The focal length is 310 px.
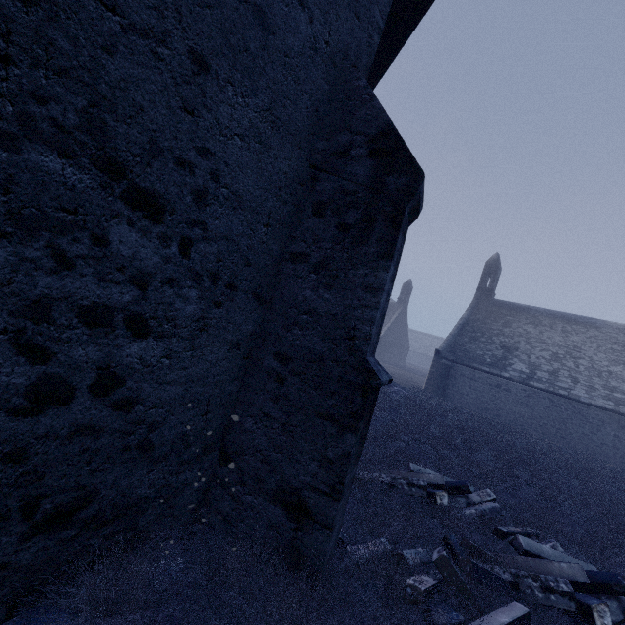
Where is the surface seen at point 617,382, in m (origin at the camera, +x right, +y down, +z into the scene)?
(18.25, 4.18, 18.87)

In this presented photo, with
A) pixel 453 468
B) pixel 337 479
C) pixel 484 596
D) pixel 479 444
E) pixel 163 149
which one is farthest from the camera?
pixel 479 444

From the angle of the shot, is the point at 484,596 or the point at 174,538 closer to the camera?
the point at 174,538

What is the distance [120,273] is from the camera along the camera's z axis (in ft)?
6.59

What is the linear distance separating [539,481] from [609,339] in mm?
20452

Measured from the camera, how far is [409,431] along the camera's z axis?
9070 millimetres

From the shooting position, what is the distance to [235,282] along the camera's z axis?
9.03 ft

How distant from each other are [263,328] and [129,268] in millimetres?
1366

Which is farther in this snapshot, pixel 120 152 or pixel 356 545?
pixel 356 545

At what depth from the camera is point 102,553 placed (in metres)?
2.37

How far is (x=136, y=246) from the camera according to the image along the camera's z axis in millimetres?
2043

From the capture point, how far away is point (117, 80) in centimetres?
176

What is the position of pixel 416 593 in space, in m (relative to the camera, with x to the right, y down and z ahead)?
(0.95, 2.58, 2.88)

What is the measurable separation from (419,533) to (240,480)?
2.62m

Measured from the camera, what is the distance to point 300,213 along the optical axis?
3.11 metres

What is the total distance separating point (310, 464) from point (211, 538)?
120 cm

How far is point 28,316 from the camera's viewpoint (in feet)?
5.57

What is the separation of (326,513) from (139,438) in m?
1.68

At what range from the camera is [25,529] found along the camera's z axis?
1.93 meters

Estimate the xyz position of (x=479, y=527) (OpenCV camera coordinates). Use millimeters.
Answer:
(2646, 3396, 4984)

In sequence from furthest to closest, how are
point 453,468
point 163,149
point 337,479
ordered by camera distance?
point 453,468
point 337,479
point 163,149

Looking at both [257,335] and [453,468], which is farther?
[453,468]

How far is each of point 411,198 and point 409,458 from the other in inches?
217
